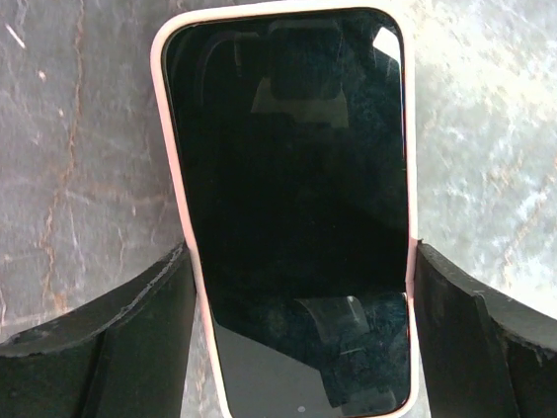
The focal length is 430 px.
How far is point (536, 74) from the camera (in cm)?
15.0
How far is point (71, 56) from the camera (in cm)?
13.8
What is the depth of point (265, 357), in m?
0.15
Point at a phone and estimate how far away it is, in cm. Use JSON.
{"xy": [284, 74], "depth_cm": 12.1}
